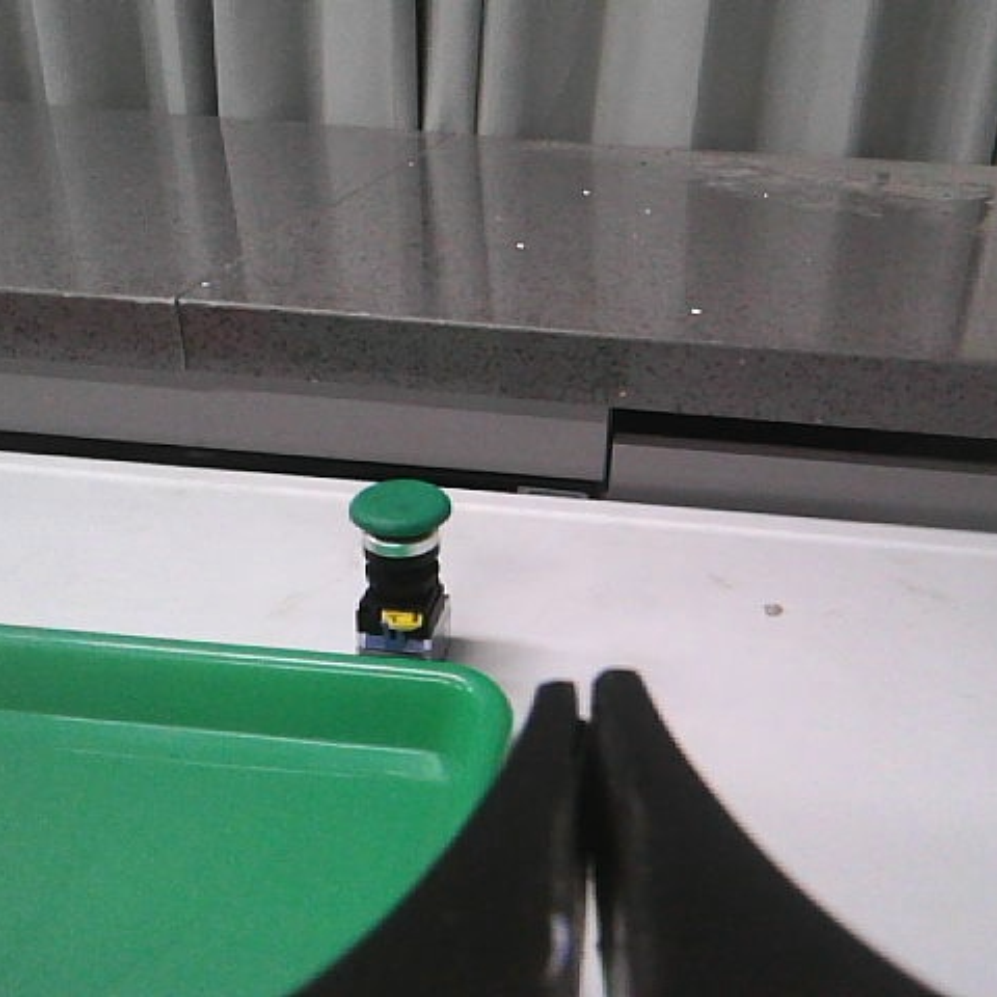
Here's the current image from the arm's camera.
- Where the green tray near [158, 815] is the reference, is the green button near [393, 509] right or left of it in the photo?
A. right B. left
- A
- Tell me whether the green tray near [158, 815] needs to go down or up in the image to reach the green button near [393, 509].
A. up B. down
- A
